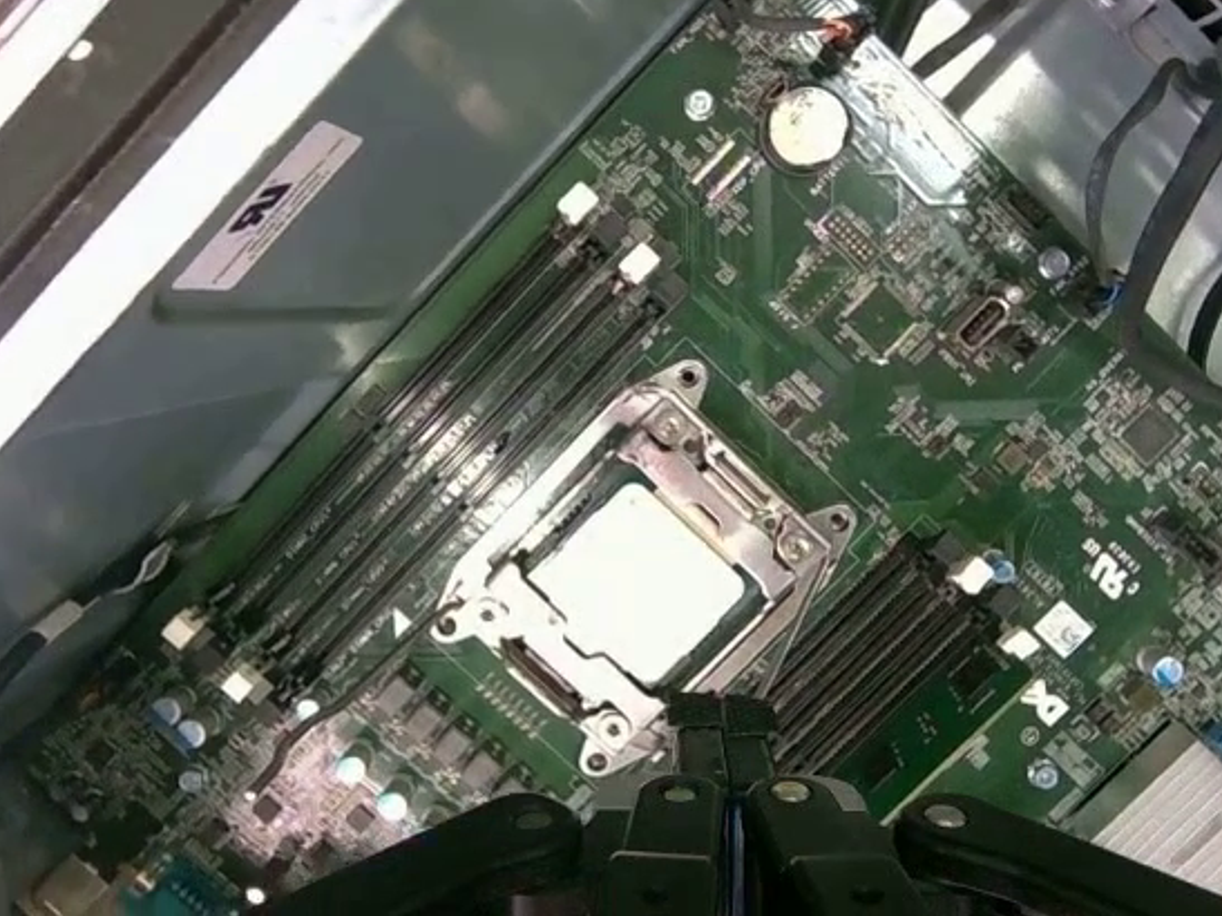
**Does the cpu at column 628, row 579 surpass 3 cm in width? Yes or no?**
Yes.

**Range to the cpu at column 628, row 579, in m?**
The cpu at column 628, row 579 sits about 0.23 m away.

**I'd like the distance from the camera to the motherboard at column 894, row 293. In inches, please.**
Its depth is about 9 in.

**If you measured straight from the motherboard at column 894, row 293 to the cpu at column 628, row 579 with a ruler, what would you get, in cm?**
They're about 10 cm apart.

